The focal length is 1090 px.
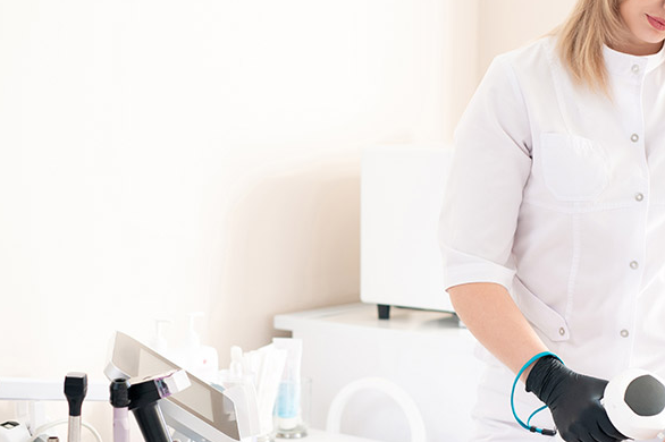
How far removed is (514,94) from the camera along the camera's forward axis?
148 centimetres

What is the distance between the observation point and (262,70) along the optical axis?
2.37m

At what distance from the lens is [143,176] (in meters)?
2.17

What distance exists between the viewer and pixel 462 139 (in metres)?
1.49

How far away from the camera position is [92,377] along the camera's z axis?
2.11 meters

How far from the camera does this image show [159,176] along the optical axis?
2201 millimetres

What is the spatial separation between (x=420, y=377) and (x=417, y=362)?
35 mm

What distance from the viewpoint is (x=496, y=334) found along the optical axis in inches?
56.3

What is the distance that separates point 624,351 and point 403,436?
0.94 m

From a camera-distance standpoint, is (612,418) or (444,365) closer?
(612,418)

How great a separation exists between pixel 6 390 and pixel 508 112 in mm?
731

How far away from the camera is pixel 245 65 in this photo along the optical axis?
92.0 inches

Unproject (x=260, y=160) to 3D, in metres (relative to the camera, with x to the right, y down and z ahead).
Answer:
(-0.16, -0.13, 2.39)

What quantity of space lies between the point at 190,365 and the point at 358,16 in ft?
3.26

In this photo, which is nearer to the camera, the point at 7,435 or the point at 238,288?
the point at 7,435

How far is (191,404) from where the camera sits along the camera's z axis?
117 cm

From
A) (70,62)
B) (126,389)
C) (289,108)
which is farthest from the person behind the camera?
(289,108)

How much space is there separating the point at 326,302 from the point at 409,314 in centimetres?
22

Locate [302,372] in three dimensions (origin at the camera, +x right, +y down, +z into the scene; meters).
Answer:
(-0.07, 0.34, 2.46)

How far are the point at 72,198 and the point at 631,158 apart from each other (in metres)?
1.07

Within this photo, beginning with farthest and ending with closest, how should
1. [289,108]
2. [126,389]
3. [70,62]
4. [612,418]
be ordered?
1. [289,108]
2. [70,62]
3. [612,418]
4. [126,389]

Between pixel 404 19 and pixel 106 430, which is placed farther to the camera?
pixel 404 19

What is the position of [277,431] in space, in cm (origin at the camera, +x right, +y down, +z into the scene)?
(-11, 42, 219)
